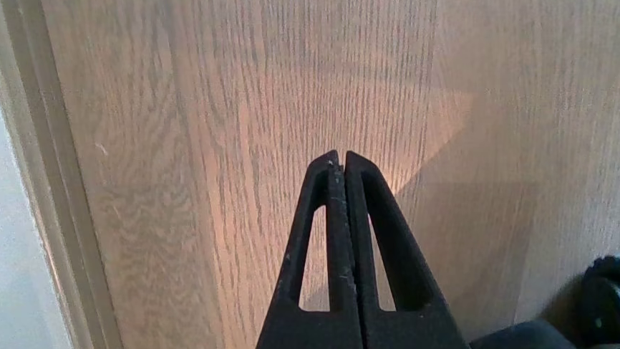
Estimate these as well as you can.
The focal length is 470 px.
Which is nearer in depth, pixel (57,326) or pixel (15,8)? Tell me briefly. Of the two, pixel (57,326) and pixel (15,8), the one nearest the camera is pixel (15,8).
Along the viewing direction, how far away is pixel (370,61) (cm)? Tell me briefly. From where the picture was taken, pixel (370,61) is about 46.4 cm away.
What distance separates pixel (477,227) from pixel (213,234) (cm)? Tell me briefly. The actual distance between pixel (477,227) and pixel (213,234) is close to 30.0 cm.
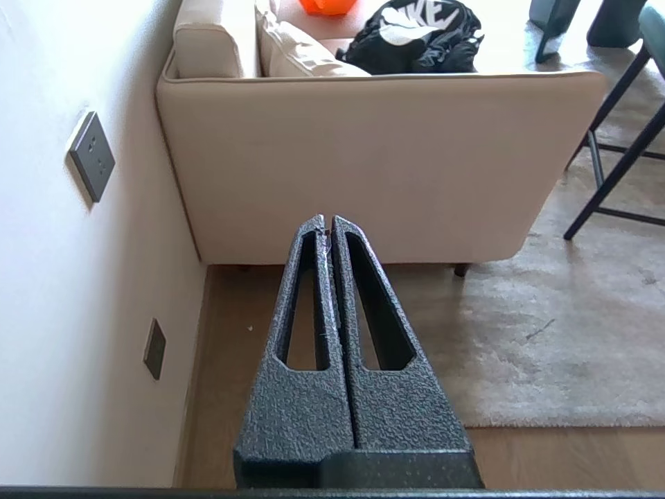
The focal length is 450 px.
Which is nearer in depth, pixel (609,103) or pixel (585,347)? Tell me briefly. Of the two, pixel (609,103) and pixel (585,347), the one nearest the camera is pixel (585,347).
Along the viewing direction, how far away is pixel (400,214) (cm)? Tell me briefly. From where the picture was taken, pixel (400,214) is about 108.1 cm away.
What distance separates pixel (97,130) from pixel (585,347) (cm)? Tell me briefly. The actual distance between pixel (97,130) and pixel (585,347) is close to 126.1 cm.
